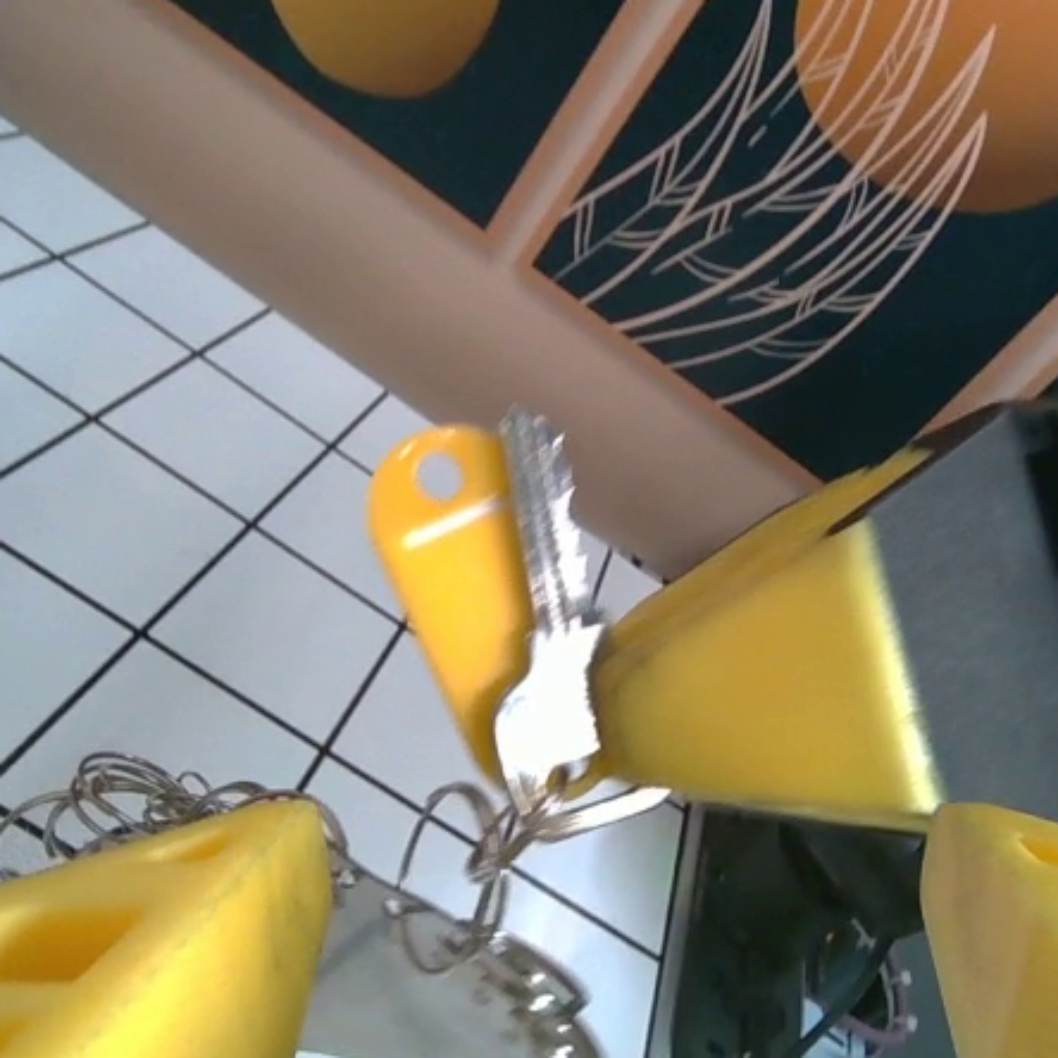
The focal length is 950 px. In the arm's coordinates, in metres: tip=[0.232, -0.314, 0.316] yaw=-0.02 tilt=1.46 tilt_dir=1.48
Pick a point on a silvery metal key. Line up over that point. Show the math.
Silvery metal key: pixel (542, 594)
Spot straight below the gripper: below the picture
Offset right in the picture ≈ -0.013 m
Offset up in the picture ≈ 0.032 m
Picture right, in the arm's axes = (cos(yaw), sin(yaw)) = (cos(-0.02), sin(-0.02)) = (1.000, -0.020)
Picture up, in the arm's axes = (-sin(yaw), cos(yaw)) = (0.020, 1.000)
Move = offset right * picture right + offset up * picture up = -0.013 * (1.000, -0.020) + 0.032 * (0.020, 1.000) = (-0.012, 0.032) m
Goal = tip + move = (0.232, -0.314) + (-0.012, 0.032) = (0.220, -0.282) m
Distance to move = sqrt((-0.012)^2 + 0.032^2) = 0.034 m
Already lined up (within 0.02 m)? 0.034 >= 0.02, so no
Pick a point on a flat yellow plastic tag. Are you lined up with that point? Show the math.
Flat yellow plastic tag: pixel (442, 565)
Spot straight below the gripper: below the picture
Offset right in the picture ≈ -0.025 m
Offset up in the picture ≈ 0.031 m
Picture right, in the arm's axes = (cos(yaw), sin(yaw)) = (cos(-0.02), sin(-0.02)) = (1.000, -0.020)
Picture up, in the arm's axes = (-sin(yaw), cos(yaw)) = (0.020, 1.000)
Move = offset right * picture right + offset up * picture up = -0.025 * (1.000, -0.020) + 0.031 * (0.020, 1.000) = (-0.024, 0.032) m
Goal = tip + move = (0.232, -0.314) + (-0.024, 0.032) = (0.208, -0.282) m
Distance to move = sqrt((-0.024)^2 + 0.032^2) = 0.040 m
Lined up (within 0.02 m)? 0.040 >= 0.02, so no
